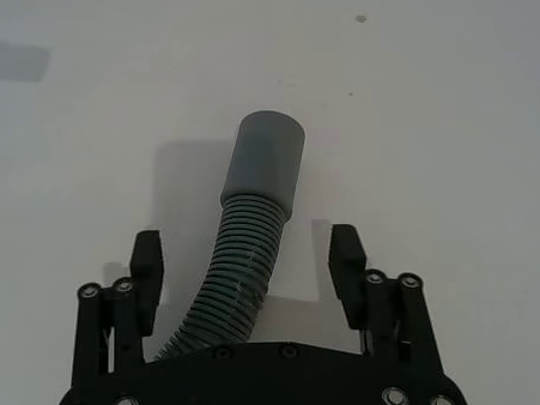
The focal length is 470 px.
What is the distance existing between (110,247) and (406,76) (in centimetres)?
14.7

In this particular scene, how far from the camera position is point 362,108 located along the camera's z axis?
206 mm

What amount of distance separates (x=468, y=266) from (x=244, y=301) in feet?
0.274

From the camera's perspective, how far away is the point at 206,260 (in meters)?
0.176

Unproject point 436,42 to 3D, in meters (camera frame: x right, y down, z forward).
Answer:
(0.076, -0.074, 0.221)

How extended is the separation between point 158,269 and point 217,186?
4.6 centimetres

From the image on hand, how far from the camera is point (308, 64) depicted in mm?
216

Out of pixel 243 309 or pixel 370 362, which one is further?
pixel 243 309

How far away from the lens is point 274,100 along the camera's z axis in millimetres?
207

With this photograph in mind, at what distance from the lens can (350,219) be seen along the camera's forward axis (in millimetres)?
184

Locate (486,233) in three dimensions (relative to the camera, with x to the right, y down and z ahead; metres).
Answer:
(0.080, 0.011, 0.183)

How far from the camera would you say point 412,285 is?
0.153m

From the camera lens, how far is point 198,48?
0.720 feet

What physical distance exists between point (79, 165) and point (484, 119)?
0.172 metres

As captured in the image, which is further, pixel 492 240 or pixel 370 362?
pixel 492 240

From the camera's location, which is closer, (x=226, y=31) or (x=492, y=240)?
(x=492, y=240)

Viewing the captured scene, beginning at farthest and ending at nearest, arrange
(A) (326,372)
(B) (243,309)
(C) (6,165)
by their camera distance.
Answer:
(C) (6,165), (B) (243,309), (A) (326,372)

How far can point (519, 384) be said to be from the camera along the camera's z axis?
0.530ft

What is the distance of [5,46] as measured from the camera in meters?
0.221

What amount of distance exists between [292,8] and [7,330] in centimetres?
19.0

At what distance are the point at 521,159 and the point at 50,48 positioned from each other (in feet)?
0.714

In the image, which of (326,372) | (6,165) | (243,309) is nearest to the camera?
(326,372)

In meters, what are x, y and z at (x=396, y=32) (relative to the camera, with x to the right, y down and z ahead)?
(0.059, -0.080, 0.224)
